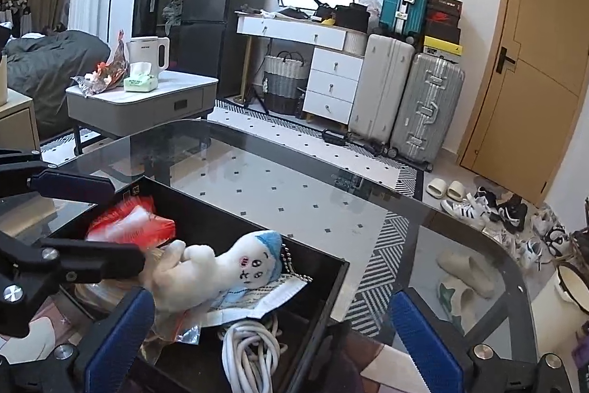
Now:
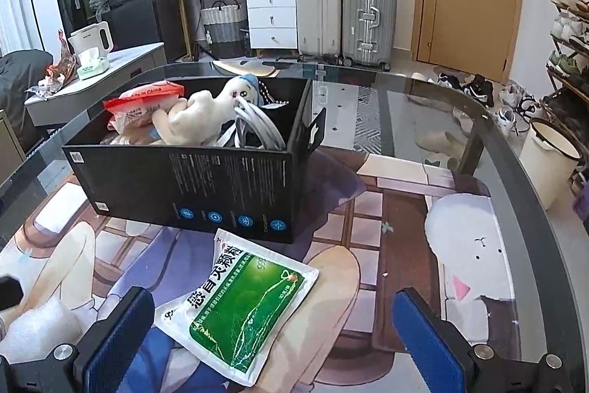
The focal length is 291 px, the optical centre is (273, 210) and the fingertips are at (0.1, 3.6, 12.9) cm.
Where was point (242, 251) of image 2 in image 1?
out of view
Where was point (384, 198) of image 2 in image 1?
out of view
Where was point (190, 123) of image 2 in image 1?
[177, 291]
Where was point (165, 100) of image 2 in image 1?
[157, 242]
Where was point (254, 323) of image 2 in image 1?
out of view
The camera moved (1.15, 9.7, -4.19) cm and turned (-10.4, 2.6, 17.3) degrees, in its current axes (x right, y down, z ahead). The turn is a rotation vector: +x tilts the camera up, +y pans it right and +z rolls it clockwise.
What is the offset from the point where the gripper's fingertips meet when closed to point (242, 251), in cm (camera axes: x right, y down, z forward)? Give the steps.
Match in image 1: out of view, so can't triangulate
Depth by eye ≈ 17.7 cm
Right of the camera = (x − centre x) × depth ÷ focal length = (242 − 273) × 17.7 ÷ 291 = -1.9 cm
Down from the camera = (y − centre y) × depth ÷ focal length = (251 − 210) × 17.7 ÷ 291 = 2.5 cm
From the fingertips = (right, down, depth) − fingertips = (-1.9, 2.5, 17.7) − (0.1, 3.6, 12.9) = (-2.0, -1.1, 4.8) cm
Between the fingers? no
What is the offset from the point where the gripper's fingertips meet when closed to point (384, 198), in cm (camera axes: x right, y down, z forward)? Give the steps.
Match in image 1: out of view, so can't triangulate
Depth by eye ≈ 22.4 cm
Right of the camera ≈ 9.0 cm
Down from the camera ≈ -0.9 cm
From the fingertips = (right, down, depth) − fingertips = (9.0, -0.9, 22.4) − (0.1, 3.6, 12.9) = (8.9, -4.5, 9.5) cm
Between the fingers? no
